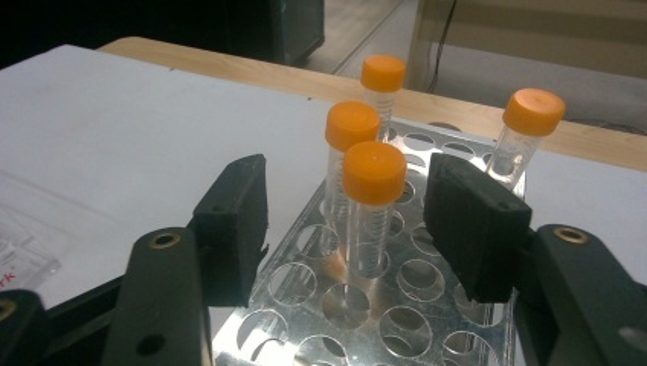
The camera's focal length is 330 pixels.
- Distance of the point at (x=461, y=77) from the lens in mm? Leave out the unit.
= 1872
- Tell me if the point at (x=89, y=334) is nearer to the camera than 100 mm.
= Yep
- Give me the range from the camera to the point at (x=569, y=142). In mm, please. Leave out the unit.
= 358
